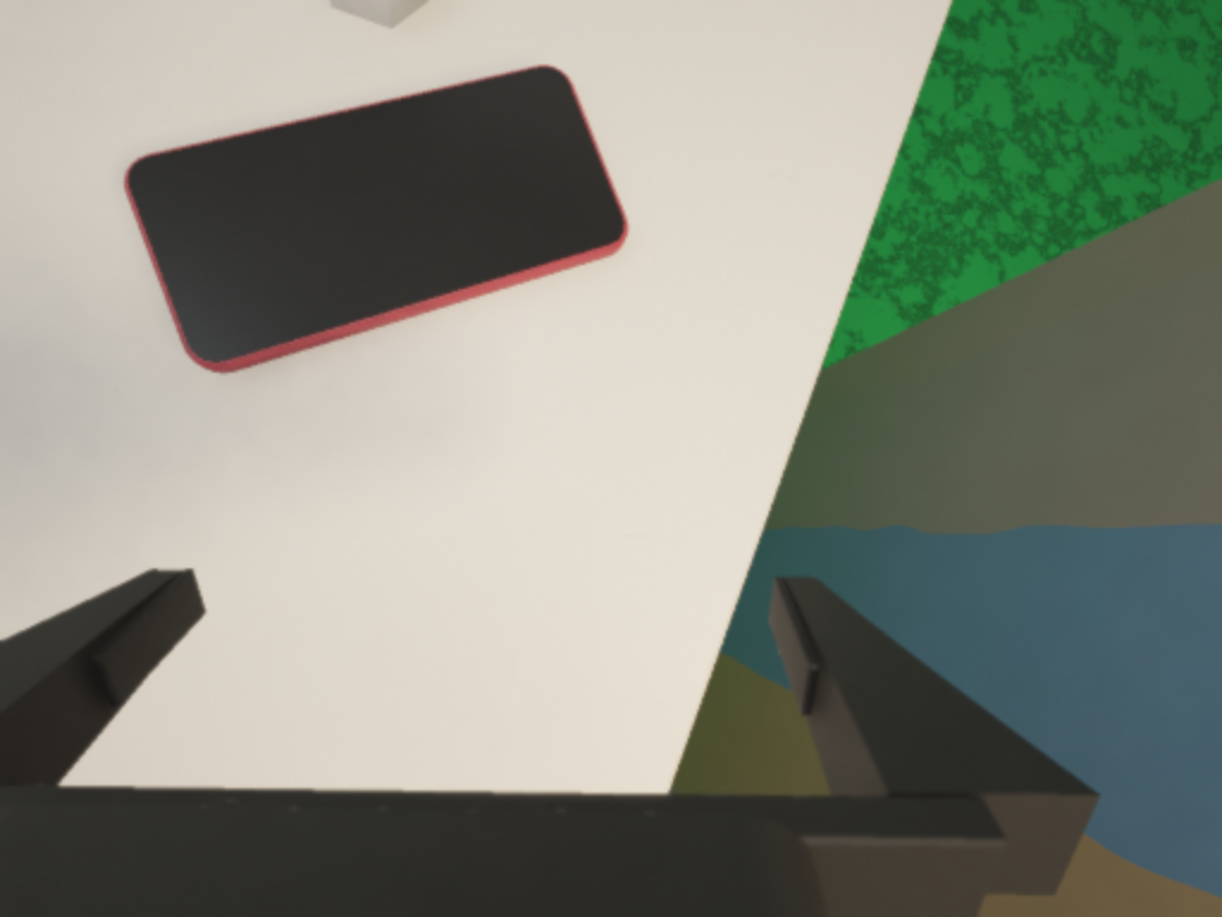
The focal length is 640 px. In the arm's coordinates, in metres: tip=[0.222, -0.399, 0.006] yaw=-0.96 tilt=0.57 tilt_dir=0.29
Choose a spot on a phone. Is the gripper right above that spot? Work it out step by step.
Phone: pixel (373, 213)
Spot straight below the gripper: (483, 566)
Gap right in the picture: about -0.042 m
Gap up in the picture: about 0.122 m
Picture right, in the arm's axes = (cos(yaw), sin(yaw)) = (cos(-0.96), sin(-0.96)) = (0.574, -0.819)
Picture up, in the arm's axes = (-sin(yaw), cos(yaw)) = (0.819, 0.574)
Move = gap right * picture right + gap up * picture up = -0.042 * (0.574, -0.819) + 0.122 * (0.819, 0.574) = (0.076, 0.104) m
Goal = tip + move = (0.222, -0.399) + (0.076, 0.104) = (0.298, -0.295) m
Distance to move = sqrt(0.076^2 + 0.104^2) = 0.129 m
Lined up (within 0.02 m)? 0.129 >= 0.02, so no
